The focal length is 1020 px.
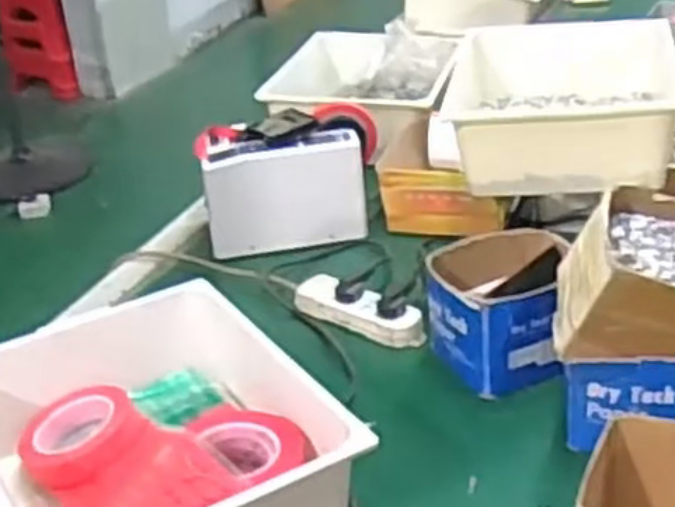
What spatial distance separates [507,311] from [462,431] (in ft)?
0.422

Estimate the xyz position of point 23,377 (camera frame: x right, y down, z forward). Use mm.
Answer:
(-312, 123, 1027)

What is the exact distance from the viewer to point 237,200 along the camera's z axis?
1.359 meters

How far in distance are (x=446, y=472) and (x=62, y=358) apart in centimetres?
40.7

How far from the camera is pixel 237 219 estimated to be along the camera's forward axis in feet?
4.499

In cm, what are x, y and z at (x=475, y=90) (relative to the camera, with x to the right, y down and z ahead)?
(19.9, -23.6, 146.6)

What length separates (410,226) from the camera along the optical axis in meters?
1.413

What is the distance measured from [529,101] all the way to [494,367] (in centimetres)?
53.8

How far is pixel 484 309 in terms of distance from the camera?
3.333ft

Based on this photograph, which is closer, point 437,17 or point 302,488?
point 302,488

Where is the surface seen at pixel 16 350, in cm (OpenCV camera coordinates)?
(-31.8, 9.6, 102.2)

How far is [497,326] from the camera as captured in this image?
39.95 inches

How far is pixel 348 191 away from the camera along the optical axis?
138.0cm

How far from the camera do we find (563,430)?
0.991 metres

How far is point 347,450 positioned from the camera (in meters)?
0.829

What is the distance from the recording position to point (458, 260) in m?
1.118

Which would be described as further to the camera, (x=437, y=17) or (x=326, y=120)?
(x=437, y=17)

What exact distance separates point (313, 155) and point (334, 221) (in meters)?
0.097

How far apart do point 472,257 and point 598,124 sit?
237mm

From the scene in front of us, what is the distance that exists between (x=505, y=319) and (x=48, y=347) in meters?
0.462

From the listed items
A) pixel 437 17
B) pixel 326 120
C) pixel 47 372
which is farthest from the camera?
pixel 437 17

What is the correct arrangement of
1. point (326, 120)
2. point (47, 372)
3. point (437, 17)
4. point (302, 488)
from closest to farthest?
point (302, 488) < point (47, 372) < point (326, 120) < point (437, 17)

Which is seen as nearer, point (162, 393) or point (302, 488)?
point (302, 488)
